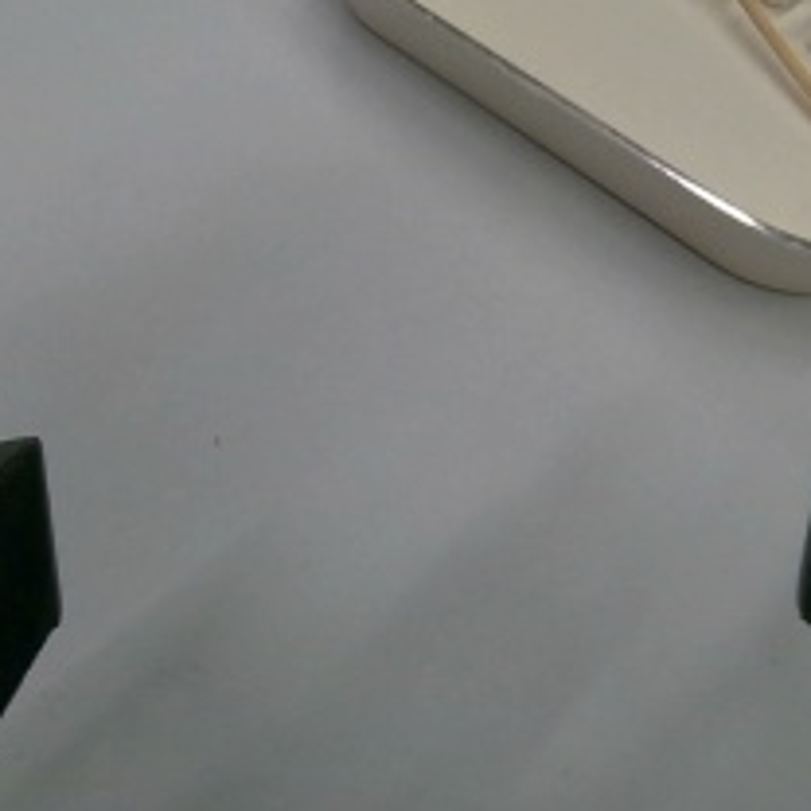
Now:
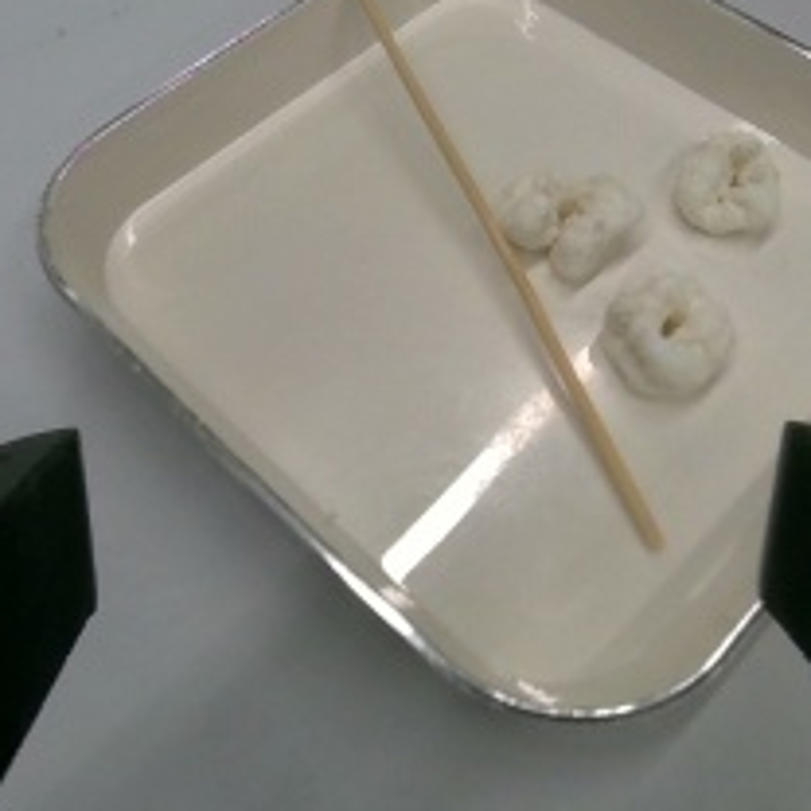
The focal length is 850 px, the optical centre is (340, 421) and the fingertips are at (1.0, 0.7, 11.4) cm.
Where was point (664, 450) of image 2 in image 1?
out of view
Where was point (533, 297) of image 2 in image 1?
[747, 14]
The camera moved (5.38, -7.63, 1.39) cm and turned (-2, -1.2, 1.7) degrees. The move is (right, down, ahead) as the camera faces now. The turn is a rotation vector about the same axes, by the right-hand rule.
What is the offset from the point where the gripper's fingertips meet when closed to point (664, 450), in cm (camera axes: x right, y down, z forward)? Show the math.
Match in image 1: out of view, so can't triangulate
Estimated depth ≈ 15.6 cm
Right of the camera = (x - centre x) * depth / focal length = (664 - 340) * 15.6 / 850 = 5.9 cm
Down from the camera = (y - centre y) * depth / focal length = (450 - 421) * 15.6 / 850 = 0.5 cm
Offset = (right, down, depth) - fingertips = (5.9, 0.5, 15.6) - (1.0, 0.7, 11.4) = (4.9, -0.2, 4.2) cm
If I closed now, would that point be between the fingertips? no
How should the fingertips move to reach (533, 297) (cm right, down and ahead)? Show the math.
Match in image 1: (747, 14)
Lens distortion: small
Without the rotation = (747, 14) rotated by (2, 1.2, -1.7) degrees = (764, -40)
Parallax in y = -40 - 297 = -337 px
Pixels from centre = -40 - 421 = -461 px
Depth = (focal length * move down - pixels from centre * move ahead) / parallax = (850 * (-7.63) - (-461) * 1.39) / (-337) = (-6485.5 - (-640.79)) / (-337) = -5844.71 / (-337) = 17.3 cm
Right of the camera = (x - centre x) * depth / focal length = (533 - 340) * 17.3 / 850 = 3.9 cm
Down from the camera = (y - centre y) * depth / focal length = (297 - 421) * 17.3 / 850 = -2.5 cm
Offset = (right, down, depth) - fingertips = (3.9, -2.5, 17.3) - (1.0, 0.7, 11.4) = (2.9, -3.2, 5.9) cm
If I closed now, would that point be between the fingertips? no
